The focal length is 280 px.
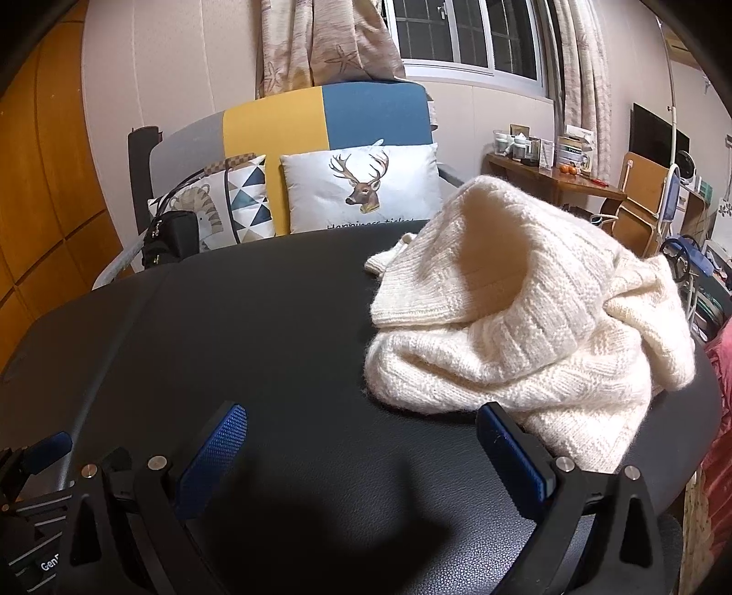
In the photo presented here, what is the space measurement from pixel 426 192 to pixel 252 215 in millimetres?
563

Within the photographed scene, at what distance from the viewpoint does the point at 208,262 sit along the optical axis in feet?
1.485

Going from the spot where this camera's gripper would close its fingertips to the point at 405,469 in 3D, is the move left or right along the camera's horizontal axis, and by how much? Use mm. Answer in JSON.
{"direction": "right", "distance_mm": 28}

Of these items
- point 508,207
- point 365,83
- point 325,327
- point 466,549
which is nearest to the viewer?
point 466,549

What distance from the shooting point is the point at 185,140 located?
0.768m

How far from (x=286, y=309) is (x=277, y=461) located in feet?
0.582

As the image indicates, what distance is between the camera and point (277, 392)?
0.224 m

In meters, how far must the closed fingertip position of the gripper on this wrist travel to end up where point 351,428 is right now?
0.076

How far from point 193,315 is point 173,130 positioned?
120.7cm

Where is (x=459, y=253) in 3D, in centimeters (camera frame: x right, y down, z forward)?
(8.3, -5.7, 22.3)

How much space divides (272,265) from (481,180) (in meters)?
0.311

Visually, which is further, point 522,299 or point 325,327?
point 325,327

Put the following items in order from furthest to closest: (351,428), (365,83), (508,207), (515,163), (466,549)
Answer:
1. (515,163)
2. (365,83)
3. (351,428)
4. (508,207)
5. (466,549)

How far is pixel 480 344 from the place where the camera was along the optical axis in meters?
0.170

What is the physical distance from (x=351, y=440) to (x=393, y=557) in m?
0.088

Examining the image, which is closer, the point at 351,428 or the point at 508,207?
the point at 508,207

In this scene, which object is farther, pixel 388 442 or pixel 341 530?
pixel 388 442

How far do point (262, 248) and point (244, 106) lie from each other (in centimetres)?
77.4

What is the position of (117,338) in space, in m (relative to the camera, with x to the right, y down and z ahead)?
(-0.375, 0.026, 0.316)

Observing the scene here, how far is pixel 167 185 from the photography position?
0.820 m

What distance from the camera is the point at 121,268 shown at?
2.236 ft

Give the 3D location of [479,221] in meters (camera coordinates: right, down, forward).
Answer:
(0.093, -0.079, 0.197)

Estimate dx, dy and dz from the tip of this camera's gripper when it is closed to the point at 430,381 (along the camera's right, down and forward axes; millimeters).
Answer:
(45, 4, 52)

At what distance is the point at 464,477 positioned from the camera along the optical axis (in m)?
0.154

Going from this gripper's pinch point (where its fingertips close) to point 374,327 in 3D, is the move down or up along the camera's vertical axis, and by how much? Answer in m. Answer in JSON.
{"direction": "up", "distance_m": 0.031}

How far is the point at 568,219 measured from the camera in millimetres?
144

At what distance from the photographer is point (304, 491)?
159 mm
